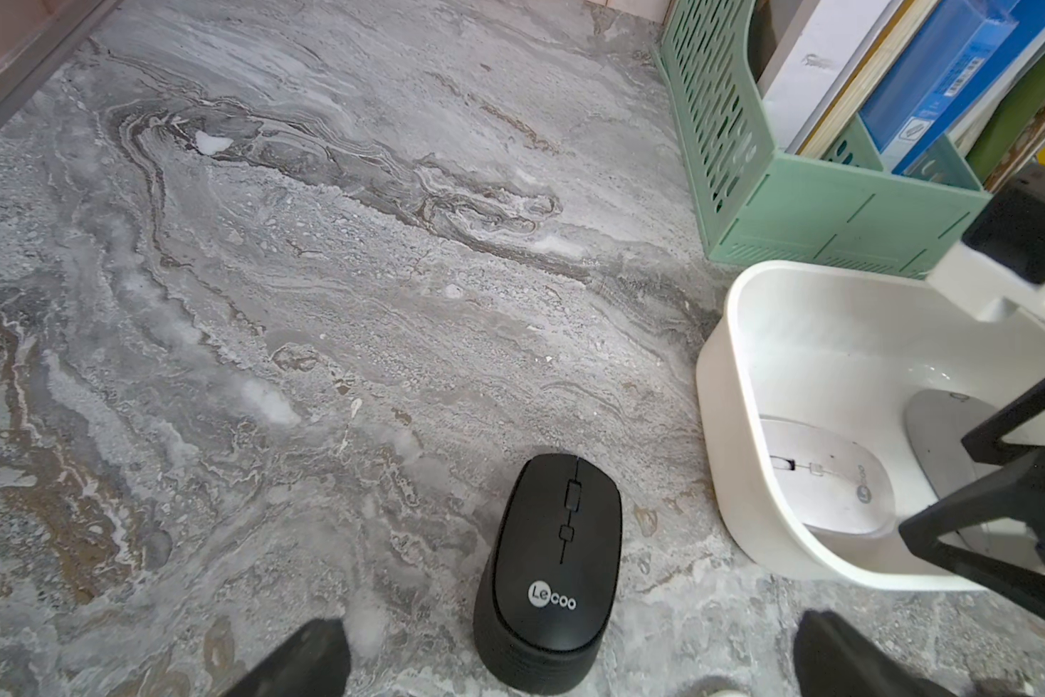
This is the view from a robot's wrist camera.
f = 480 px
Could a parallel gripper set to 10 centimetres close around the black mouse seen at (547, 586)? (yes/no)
yes
